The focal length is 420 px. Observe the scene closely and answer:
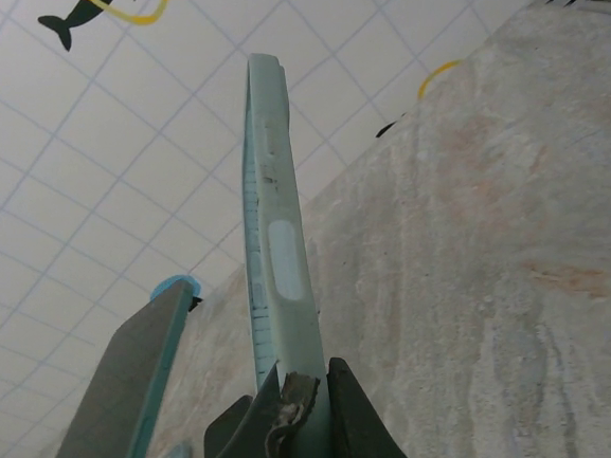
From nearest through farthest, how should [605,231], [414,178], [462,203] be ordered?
[605,231], [462,203], [414,178]

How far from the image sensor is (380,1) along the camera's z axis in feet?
1.480

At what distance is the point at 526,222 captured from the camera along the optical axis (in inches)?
11.77

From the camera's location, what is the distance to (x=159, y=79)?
1.492 ft

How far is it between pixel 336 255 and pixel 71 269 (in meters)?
0.375

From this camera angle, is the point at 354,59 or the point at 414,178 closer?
the point at 414,178

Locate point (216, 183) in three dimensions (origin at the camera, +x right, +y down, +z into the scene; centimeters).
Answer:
(-11.4, -5.8, 53.3)

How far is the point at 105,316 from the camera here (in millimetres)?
616

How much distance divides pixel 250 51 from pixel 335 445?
0.453m

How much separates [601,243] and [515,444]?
0.131 metres

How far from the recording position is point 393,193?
0.428 meters

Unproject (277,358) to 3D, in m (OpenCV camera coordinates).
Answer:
(-0.005, 0.025, 0.080)

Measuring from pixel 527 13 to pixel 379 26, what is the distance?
15.5 centimetres

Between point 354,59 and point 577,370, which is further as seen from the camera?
point 354,59

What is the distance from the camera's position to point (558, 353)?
0.237 m

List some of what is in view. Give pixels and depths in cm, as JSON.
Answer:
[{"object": "phone", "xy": [135, 388], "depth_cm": 18.2}]

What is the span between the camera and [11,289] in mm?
563

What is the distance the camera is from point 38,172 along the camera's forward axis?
0.485m
